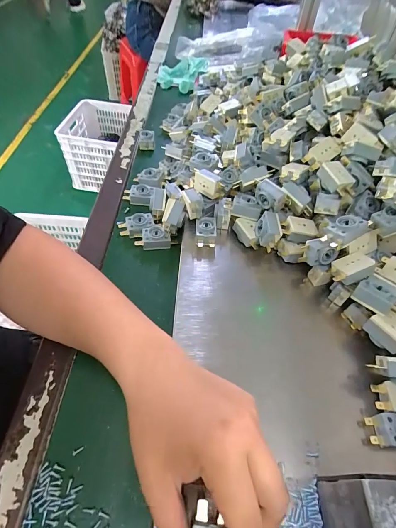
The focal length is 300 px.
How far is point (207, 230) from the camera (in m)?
0.371
